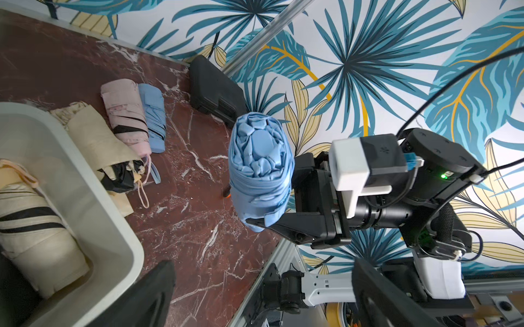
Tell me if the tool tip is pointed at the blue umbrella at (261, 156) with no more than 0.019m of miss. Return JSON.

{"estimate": false}

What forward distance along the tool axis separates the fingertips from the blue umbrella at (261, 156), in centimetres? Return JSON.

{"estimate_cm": 5.6}

